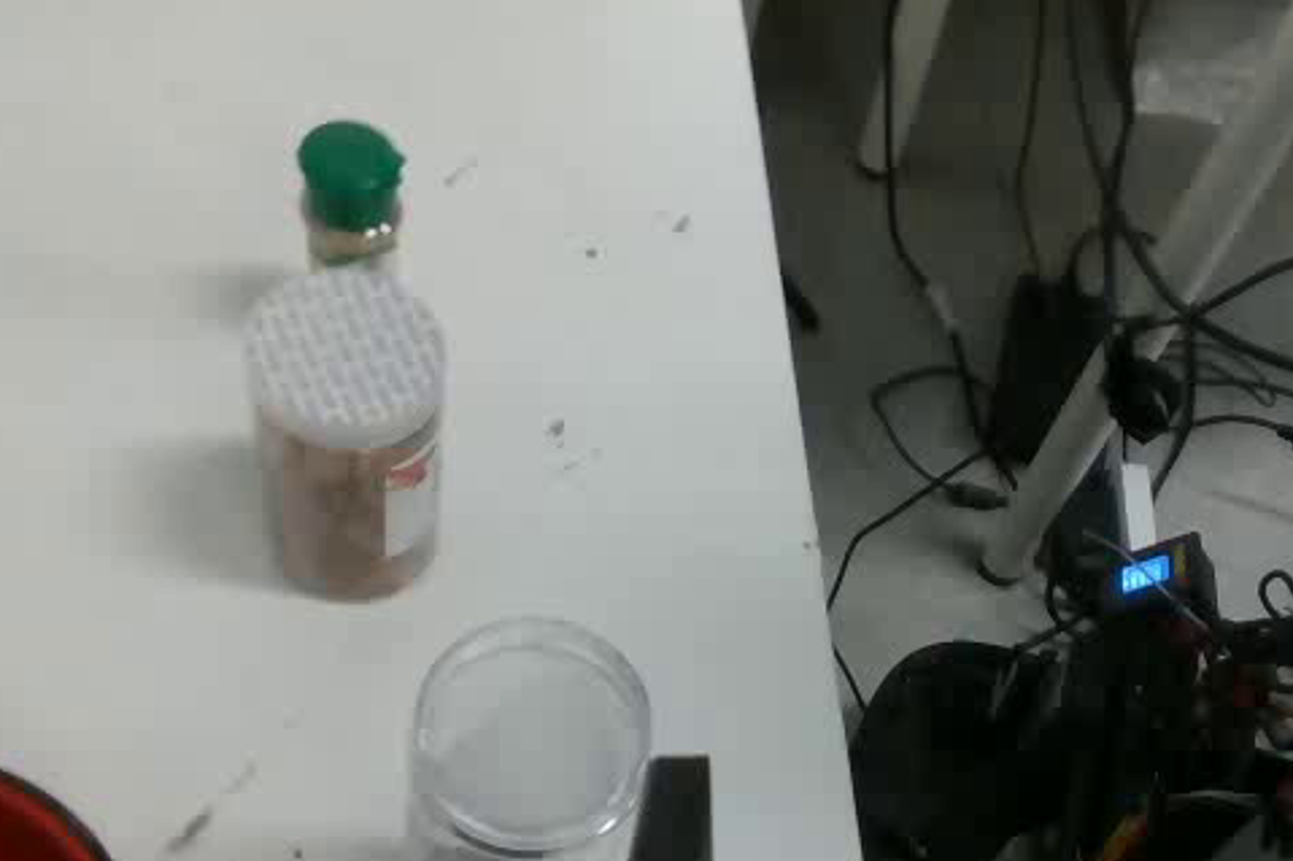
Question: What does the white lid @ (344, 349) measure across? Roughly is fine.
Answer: 62 millimeters

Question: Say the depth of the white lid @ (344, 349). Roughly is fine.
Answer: 544 millimeters

